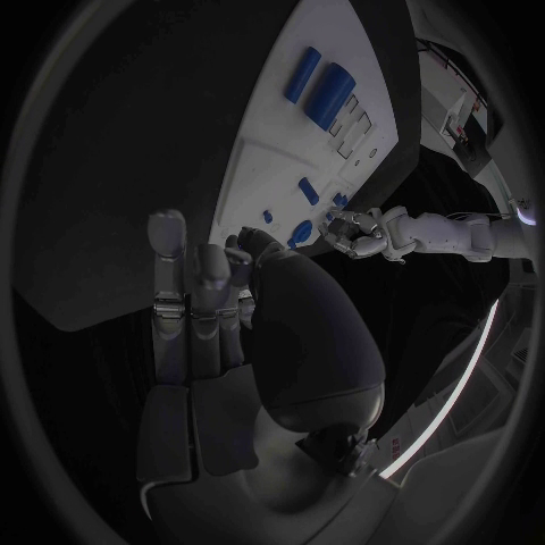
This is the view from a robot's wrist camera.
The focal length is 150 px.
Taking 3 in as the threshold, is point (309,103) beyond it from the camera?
yep
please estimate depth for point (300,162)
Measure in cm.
19 cm
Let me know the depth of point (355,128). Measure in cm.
17 cm
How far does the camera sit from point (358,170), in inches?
11 in
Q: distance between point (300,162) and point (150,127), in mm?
185 mm
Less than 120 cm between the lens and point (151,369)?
yep
